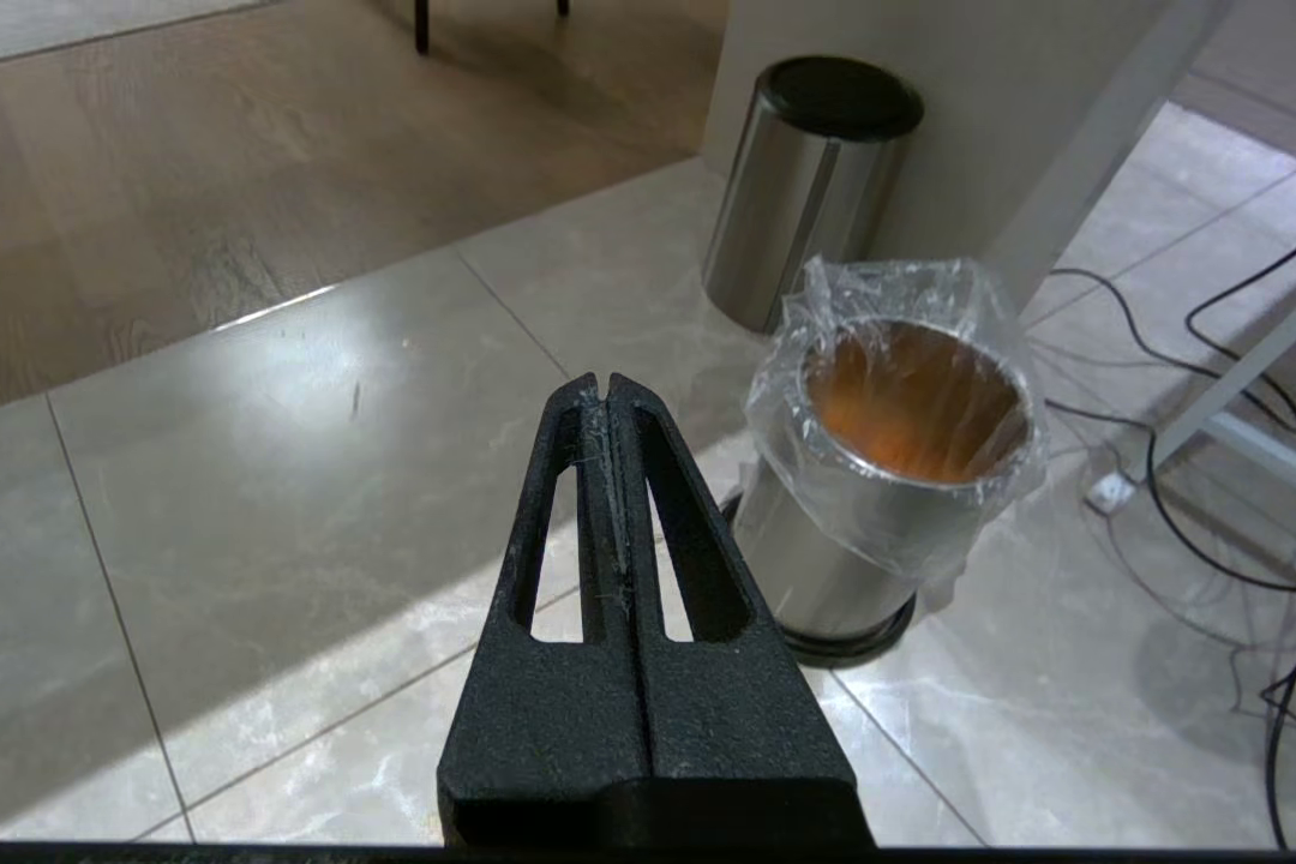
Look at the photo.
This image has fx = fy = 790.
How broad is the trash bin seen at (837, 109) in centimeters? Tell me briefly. Around 20 centimeters across.
